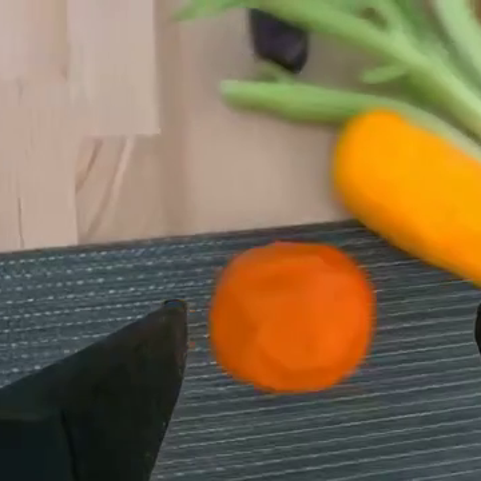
To push the yellow fruit seen at (436, 201) aside, should the gripper travel along the left or right part of the frame?
right
If the photo is revealed on screen with an upward wipe, which of the yellow fruit seen at (436, 201) or the orange citrus seen at (291, 314) shows up first?
the orange citrus
Should someone behind the camera, looking the same way, grab the yellow fruit seen at (436, 201) with their right or left hand if they want to reach across their body?
left
